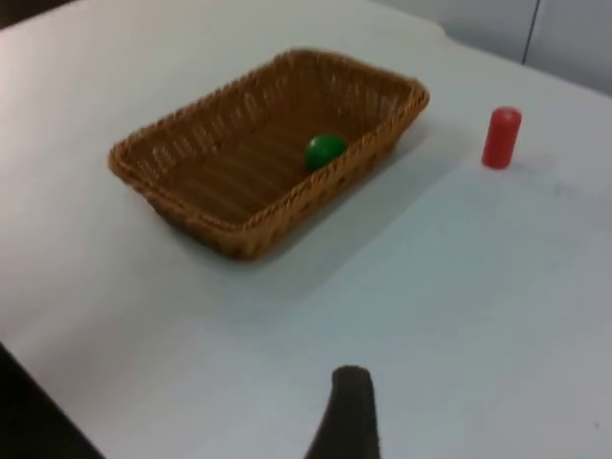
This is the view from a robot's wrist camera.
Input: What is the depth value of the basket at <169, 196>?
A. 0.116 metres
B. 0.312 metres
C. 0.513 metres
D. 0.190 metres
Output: C. 0.513 metres
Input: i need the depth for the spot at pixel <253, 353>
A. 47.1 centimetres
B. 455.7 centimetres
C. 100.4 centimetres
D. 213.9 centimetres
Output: A. 47.1 centimetres
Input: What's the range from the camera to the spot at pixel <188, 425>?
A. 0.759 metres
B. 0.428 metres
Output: B. 0.428 metres
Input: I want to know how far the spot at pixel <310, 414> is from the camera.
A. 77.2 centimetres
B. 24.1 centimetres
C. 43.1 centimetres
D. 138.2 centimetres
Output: C. 43.1 centimetres
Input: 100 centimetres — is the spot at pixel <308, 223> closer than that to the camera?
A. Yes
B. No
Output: A. Yes
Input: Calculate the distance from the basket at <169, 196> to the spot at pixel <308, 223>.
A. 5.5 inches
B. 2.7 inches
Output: A. 5.5 inches
